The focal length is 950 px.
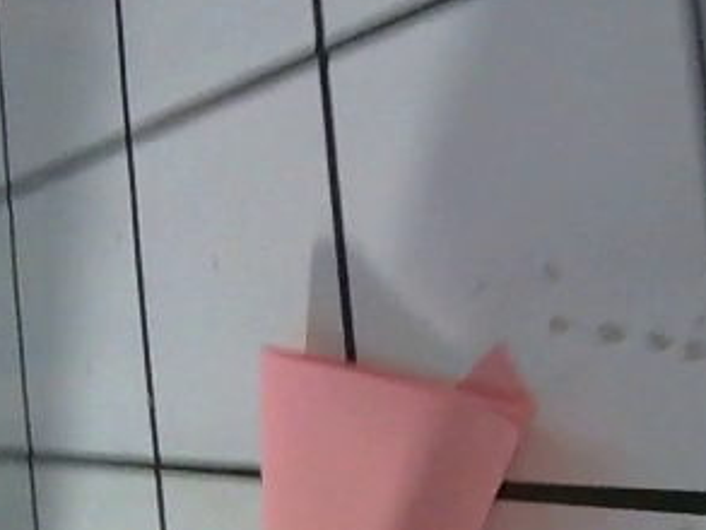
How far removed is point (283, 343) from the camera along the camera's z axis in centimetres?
24.5

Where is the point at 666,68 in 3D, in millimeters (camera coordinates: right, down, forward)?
(52, -33, 153)

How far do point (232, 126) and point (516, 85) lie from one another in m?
0.101

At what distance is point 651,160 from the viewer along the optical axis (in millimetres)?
157

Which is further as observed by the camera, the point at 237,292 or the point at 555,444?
the point at 237,292

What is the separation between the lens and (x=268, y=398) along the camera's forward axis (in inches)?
9.37

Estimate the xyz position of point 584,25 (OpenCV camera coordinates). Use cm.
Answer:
(4.1, -4.3, 16.7)

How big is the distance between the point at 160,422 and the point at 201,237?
6.2 centimetres

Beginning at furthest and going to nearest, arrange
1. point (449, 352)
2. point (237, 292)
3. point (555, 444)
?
1. point (237, 292)
2. point (449, 352)
3. point (555, 444)

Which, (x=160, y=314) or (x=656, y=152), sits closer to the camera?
(x=656, y=152)

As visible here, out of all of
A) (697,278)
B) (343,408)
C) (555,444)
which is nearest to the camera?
(697,278)

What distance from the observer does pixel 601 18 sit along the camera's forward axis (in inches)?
6.45

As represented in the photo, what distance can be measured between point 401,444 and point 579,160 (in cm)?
7.4

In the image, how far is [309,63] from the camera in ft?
0.762

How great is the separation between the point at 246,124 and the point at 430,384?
92mm

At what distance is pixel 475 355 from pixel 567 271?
3.0cm

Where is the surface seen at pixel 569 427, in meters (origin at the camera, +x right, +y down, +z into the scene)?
(0.040, 0.030, 0.173)

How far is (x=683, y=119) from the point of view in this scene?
151 mm

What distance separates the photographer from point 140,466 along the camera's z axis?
0.309 m

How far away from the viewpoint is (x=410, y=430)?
0.202 m

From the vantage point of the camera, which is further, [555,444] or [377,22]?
[377,22]

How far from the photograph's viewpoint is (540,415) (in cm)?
17.8
